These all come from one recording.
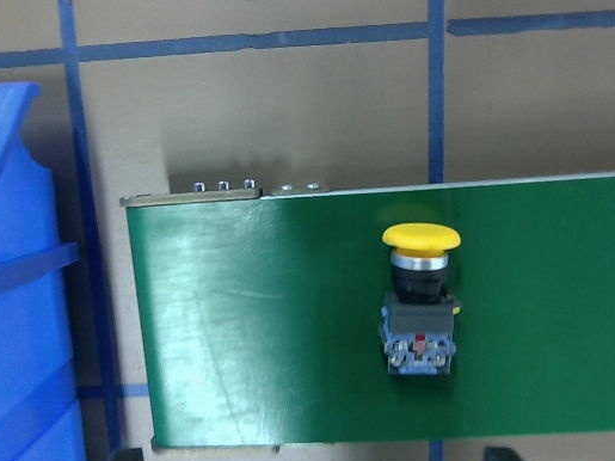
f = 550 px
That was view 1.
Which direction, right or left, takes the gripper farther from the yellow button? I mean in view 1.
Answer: left
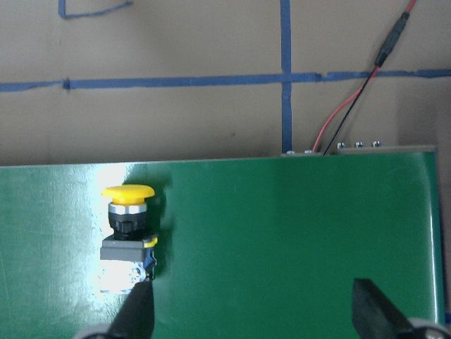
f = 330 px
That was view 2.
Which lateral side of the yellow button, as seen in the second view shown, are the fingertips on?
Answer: right
